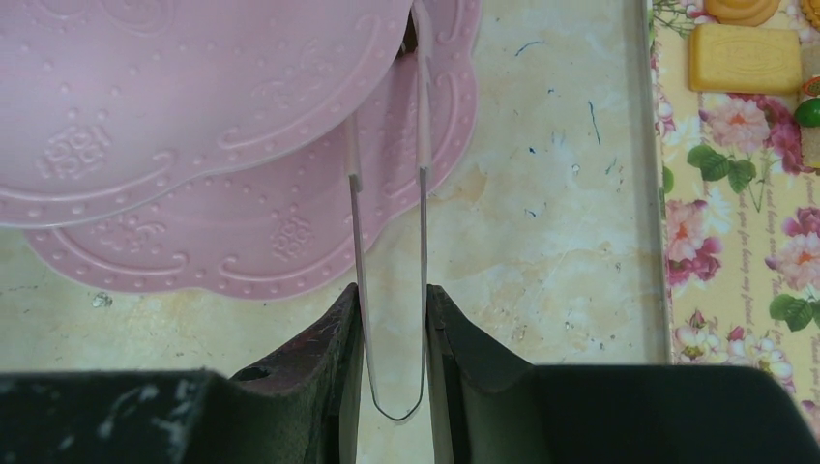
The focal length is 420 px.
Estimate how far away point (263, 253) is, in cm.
20.6
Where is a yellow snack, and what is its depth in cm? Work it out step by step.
Position in the image: (744, 58)
Edge pixels: (744, 93), (747, 27)
Apparent size = √((747 − 744)² + (93 − 27)²) = 66 px
Real size ≈ 3.5 cm
Depth = focal length × real size ÷ apparent size = 420 × 3.5 ÷ 66 = 22.3 cm
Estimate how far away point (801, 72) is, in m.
0.222
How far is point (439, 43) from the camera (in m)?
0.215
